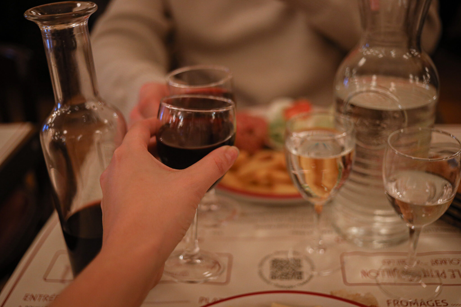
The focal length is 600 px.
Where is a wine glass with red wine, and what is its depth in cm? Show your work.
Location: (186, 150)
Edges: (191, 281), (194, 95)
Size in the image = √((194 − 191)² + (281 − 95)²) = 186 px
Actual size ≈ 14.2 cm
Depth = focal length × actual size ÷ size in the image = 600 × 14.2 ÷ 186 = 45.8 cm
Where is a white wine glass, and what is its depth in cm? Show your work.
Location: (319, 172)
Edges: (319, 112), (319, 273)
Size in the image = 273 − 112 = 161 px
Actual size ≈ 13.2 cm
Depth = focal length × actual size ÷ size in the image = 600 × 13.2 ÷ 161 = 49.2 cm
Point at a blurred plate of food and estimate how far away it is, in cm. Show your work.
Location: (263, 154)
Edges: (252, 201), (275, 99)
Size in the image = √((275 − 252)² + (201 − 99)²) = 105 px
Actual size ≈ 11.5 cm
Depth = focal length × actual size ÷ size in the image = 600 × 11.5 ÷ 105 = 65.7 cm
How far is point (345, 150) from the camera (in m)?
0.48
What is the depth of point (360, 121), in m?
0.50
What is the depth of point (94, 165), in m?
0.48
